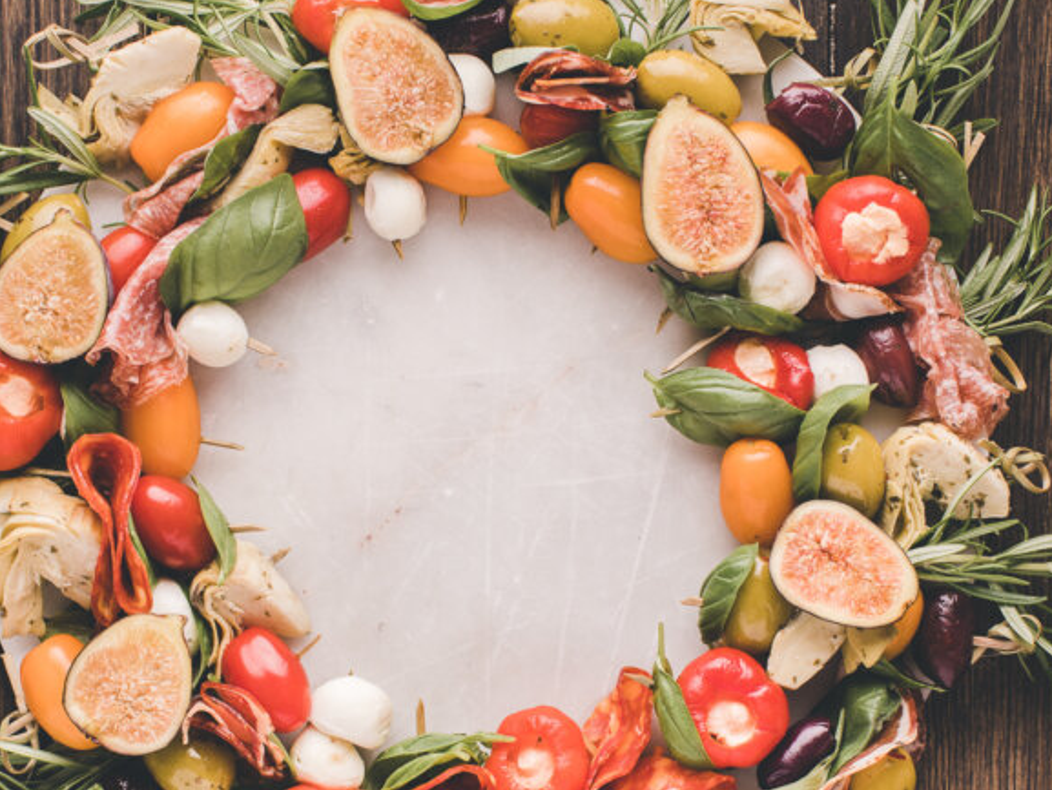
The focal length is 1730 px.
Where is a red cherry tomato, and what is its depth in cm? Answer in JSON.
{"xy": [4, 411], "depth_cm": 47.6}
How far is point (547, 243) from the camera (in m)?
0.50
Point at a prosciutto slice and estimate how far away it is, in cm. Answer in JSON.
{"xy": [948, 351], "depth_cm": 48.3}
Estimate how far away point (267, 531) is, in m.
0.50
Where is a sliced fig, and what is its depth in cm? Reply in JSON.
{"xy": [701, 192], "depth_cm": 47.2}
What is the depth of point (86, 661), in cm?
47.1
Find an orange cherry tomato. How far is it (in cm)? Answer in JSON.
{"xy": [755, 489], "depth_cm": 47.9}
